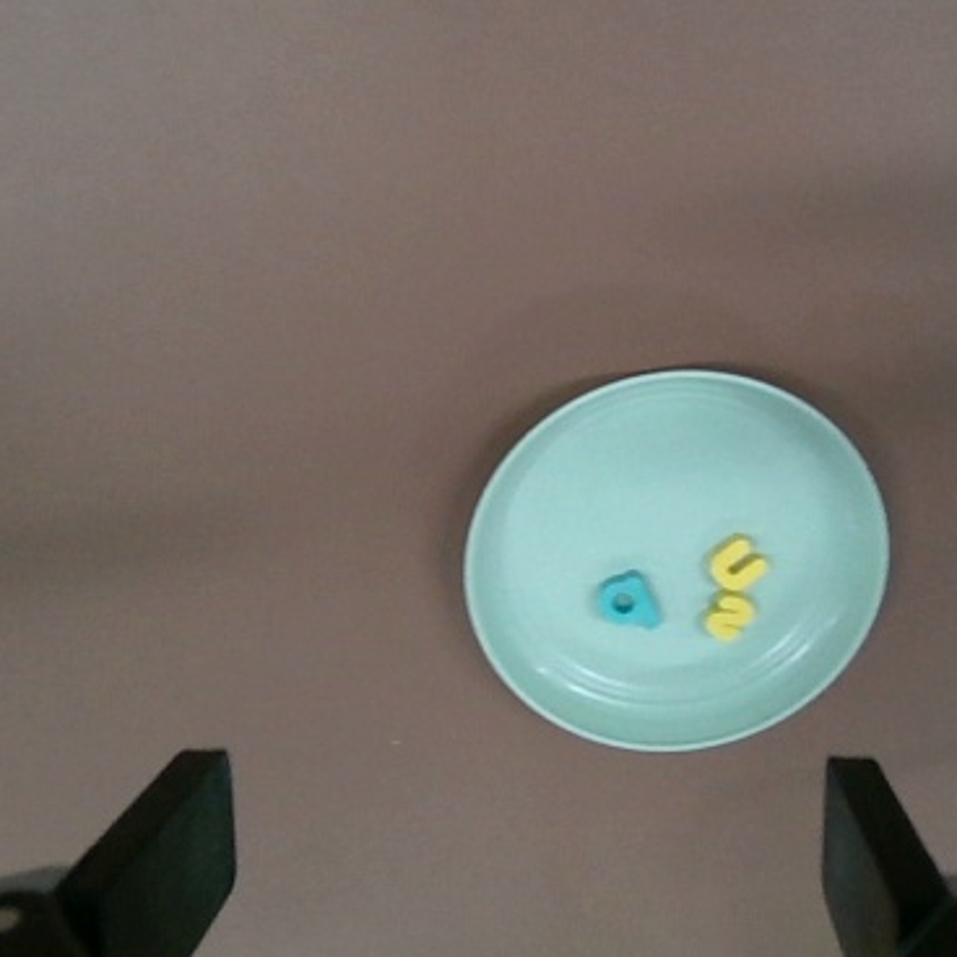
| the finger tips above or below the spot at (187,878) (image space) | above |
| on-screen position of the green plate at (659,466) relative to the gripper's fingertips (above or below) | above |
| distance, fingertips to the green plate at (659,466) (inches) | 12.4 |
